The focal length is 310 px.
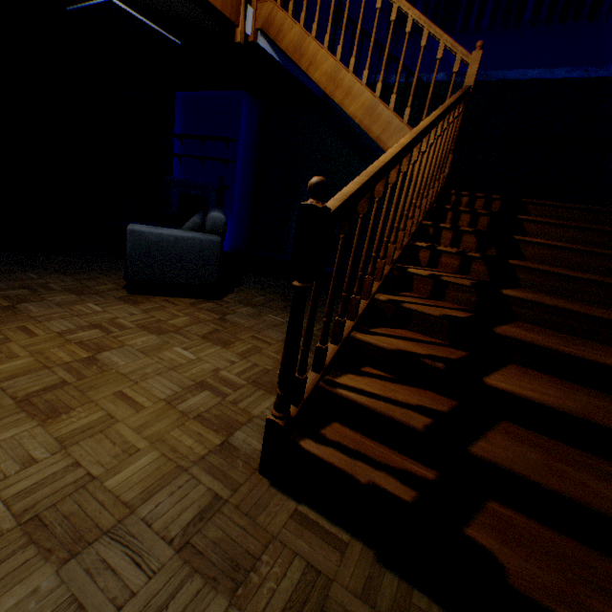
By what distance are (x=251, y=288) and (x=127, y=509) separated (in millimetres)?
3412

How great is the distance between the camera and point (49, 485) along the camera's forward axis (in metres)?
1.23

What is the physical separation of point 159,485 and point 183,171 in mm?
7481

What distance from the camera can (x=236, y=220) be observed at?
6902 mm

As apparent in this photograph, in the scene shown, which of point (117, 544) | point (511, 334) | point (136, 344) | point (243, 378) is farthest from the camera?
point (136, 344)

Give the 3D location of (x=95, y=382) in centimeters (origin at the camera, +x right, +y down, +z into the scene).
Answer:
(-129, 47, 187)

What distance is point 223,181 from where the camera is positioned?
6.71 meters

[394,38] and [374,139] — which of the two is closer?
[374,139]

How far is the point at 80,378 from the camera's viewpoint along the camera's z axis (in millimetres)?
1889

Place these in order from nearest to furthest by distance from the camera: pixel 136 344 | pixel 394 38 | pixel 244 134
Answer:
pixel 136 344, pixel 394 38, pixel 244 134

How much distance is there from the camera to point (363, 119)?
3539mm

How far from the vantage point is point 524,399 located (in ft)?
4.81

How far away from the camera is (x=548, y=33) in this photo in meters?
4.23

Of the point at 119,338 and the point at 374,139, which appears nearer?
the point at 119,338

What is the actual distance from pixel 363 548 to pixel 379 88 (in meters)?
4.07

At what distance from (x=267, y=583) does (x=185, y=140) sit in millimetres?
8072

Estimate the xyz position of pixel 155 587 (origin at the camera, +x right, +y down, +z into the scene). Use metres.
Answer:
(-0.48, 0.89, 0.97)

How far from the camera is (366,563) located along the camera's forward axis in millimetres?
1143

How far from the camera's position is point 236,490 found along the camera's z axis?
1342 millimetres

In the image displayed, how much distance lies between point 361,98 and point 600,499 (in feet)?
12.9

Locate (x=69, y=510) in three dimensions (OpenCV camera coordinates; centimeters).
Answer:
(-89, 77, 115)

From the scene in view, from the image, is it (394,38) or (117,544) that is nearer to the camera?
(117,544)

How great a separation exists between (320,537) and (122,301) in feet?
9.59
